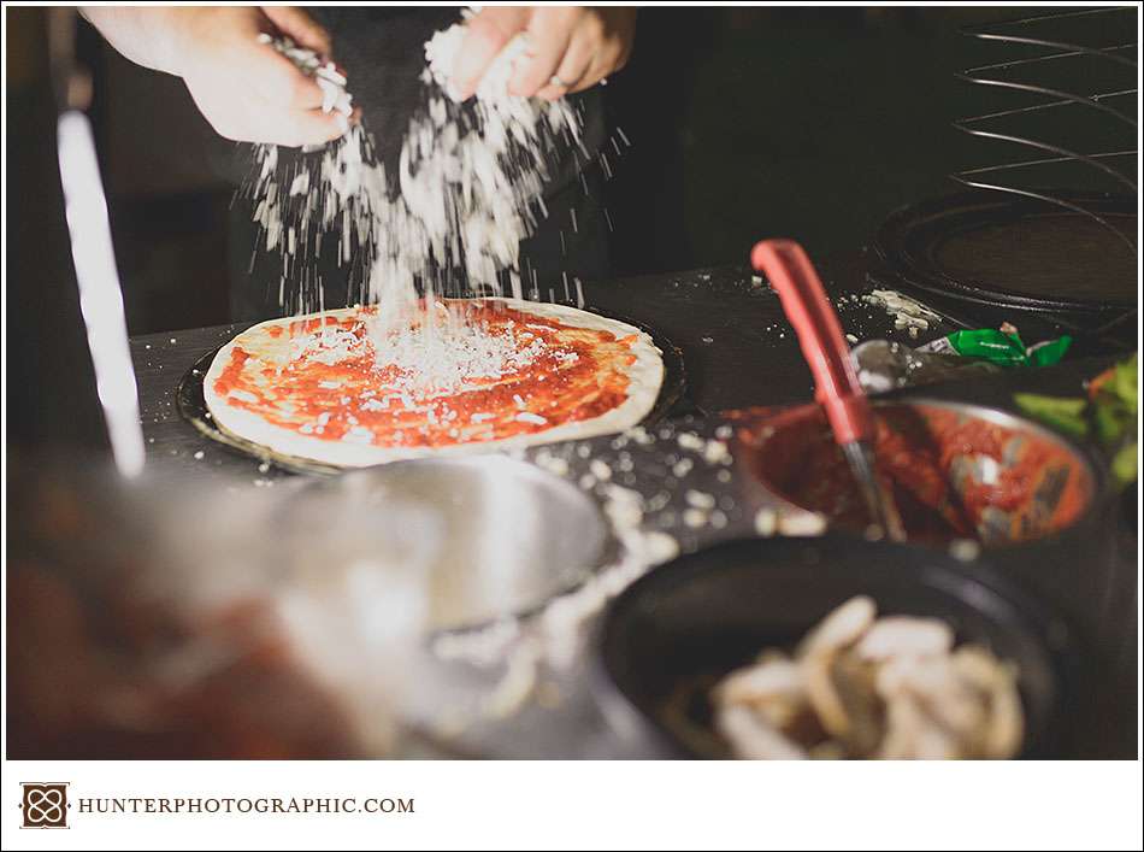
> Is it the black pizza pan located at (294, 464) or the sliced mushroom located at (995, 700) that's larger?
The black pizza pan
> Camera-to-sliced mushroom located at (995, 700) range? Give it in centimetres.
Approximately 75.5 cm
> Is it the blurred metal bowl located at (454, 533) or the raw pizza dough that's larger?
The raw pizza dough
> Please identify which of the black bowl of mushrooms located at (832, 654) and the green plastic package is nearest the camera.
The black bowl of mushrooms
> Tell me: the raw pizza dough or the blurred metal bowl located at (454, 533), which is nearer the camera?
The blurred metal bowl
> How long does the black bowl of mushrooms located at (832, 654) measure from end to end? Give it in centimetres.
Approximately 21.5 cm
